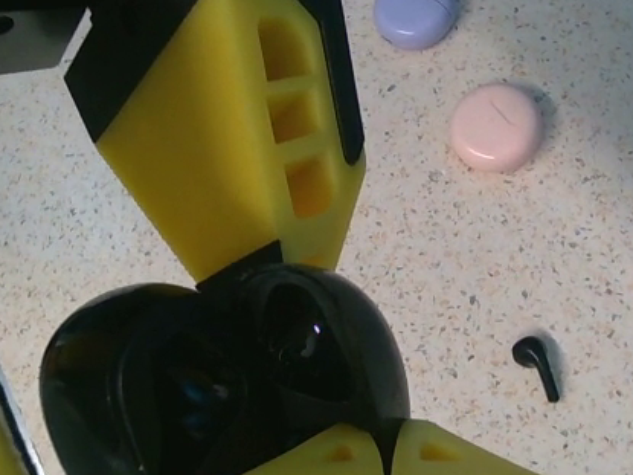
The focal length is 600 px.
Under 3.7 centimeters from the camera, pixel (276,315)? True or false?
false

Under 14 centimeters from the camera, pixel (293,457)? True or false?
true

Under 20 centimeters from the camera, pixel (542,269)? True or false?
false

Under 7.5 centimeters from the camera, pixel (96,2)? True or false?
false

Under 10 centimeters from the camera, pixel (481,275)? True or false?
false

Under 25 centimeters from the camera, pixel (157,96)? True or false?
true

